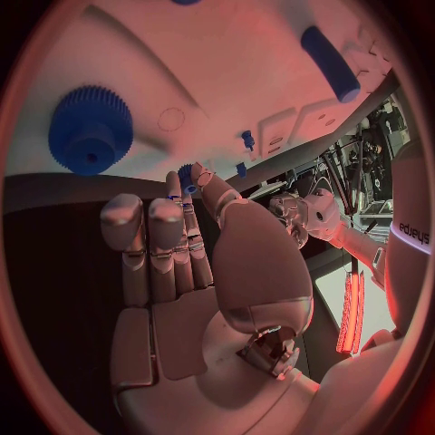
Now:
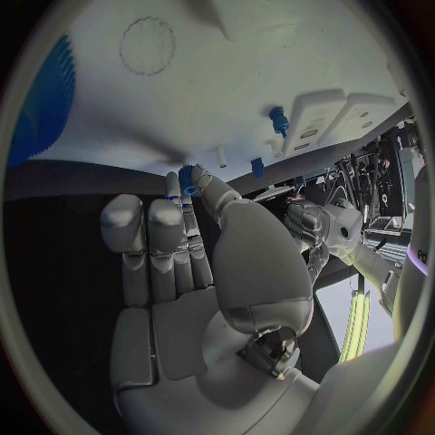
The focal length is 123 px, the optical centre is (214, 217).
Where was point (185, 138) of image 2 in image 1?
[187, 158]
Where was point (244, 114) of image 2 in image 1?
[224, 140]
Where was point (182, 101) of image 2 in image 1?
[187, 140]
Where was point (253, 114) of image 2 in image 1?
[230, 138]
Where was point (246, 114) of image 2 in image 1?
[225, 139]
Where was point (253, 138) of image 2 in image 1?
[233, 151]
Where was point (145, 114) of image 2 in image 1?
[165, 148]
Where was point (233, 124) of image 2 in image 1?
[217, 146]
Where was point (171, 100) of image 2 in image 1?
[181, 140]
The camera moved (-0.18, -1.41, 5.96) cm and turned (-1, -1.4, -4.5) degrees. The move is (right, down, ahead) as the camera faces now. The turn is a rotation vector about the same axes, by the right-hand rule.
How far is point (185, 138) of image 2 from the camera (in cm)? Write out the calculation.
Match in image 1: (187, 158)
Lens distortion: too large to triangulate
Estimated depth: about 9.6 cm
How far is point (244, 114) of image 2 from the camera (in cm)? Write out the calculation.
Match in image 1: (224, 140)
Lens distortion: too large to triangulate
Estimated depth: about 8.5 cm
